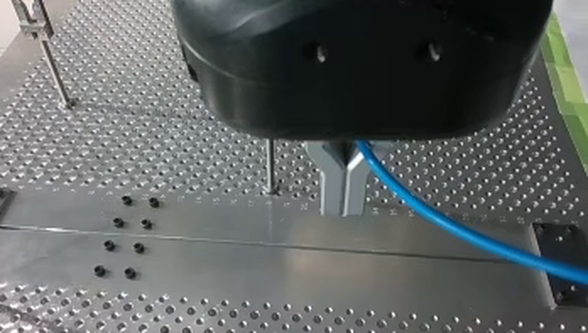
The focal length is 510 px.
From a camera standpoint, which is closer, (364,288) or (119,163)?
(364,288)

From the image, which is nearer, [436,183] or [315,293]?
[315,293]

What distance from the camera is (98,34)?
2.601 ft

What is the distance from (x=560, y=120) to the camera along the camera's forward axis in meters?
0.68

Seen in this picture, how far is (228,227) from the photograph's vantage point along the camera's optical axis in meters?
0.56

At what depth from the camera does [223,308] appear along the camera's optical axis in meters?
0.49

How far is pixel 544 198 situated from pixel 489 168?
0.07 m

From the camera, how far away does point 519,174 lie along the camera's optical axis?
613 millimetres

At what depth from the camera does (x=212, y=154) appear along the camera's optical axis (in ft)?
2.06

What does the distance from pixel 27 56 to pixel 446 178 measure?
60.7 cm

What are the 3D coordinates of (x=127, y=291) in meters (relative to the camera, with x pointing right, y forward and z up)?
(-0.162, 0.503, -0.122)

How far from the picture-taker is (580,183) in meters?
0.61

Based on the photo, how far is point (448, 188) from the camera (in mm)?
597

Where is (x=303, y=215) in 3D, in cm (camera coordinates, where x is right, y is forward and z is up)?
(1.0, 56.9, -5.5)

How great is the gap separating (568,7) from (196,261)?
0.77 m

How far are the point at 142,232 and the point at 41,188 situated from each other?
0.453 ft

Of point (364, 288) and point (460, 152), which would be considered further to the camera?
point (460, 152)

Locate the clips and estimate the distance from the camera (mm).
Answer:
(24, 12), 588 mm
